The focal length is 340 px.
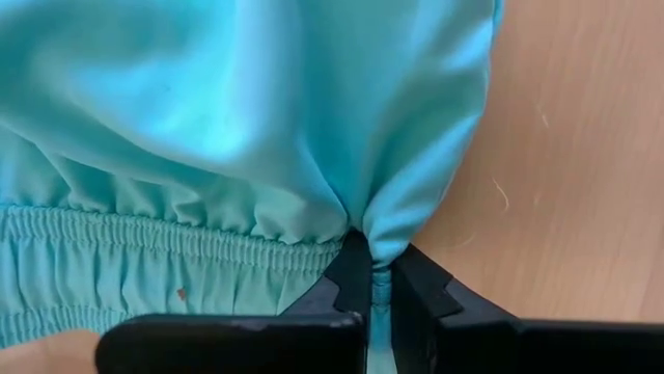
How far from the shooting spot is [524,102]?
92 millimetres

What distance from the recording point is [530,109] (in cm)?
9.2

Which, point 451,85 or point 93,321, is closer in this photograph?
point 451,85

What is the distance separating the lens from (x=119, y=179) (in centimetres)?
11.1

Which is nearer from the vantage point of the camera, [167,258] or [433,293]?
[433,293]

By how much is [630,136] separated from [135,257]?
156 mm

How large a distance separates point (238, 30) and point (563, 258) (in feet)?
0.384

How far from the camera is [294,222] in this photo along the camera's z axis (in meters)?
0.102

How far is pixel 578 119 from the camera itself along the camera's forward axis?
91mm

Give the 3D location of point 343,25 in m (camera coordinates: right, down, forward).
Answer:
(0.002, -0.043, 0.088)

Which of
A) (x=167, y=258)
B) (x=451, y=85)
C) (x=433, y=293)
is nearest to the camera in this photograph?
(x=433, y=293)

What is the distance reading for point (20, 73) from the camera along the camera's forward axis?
97 mm

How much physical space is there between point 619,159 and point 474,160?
0.039 m

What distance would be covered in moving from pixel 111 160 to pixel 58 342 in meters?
0.097

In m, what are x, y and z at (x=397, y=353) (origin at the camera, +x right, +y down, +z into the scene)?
(0.015, 0.039, 0.081)

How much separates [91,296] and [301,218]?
0.085 m

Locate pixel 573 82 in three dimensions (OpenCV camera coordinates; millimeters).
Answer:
(64, -29, 89)

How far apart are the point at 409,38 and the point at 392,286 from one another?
0.063m

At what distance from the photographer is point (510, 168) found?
0.322 feet

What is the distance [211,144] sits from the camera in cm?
9.7

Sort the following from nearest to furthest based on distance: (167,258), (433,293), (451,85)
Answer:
(433,293) < (451,85) < (167,258)

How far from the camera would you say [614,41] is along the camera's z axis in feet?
0.277
